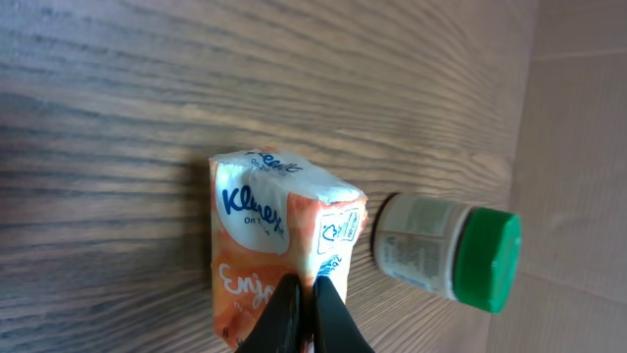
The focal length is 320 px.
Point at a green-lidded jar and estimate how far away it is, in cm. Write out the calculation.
Location: (447, 241)
Opposite edges: (374, 237), (516, 265)
Span in the image = √((516 − 374)² + (265 − 237)²) = 145 px
Real span ≈ 9.5 cm
Distance from the camera = focal length × real span / span in the image = 320 × 9.5 / 145 = 21.0 cm
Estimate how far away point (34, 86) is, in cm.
9.0
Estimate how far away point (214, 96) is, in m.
0.13
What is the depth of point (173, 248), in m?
0.13
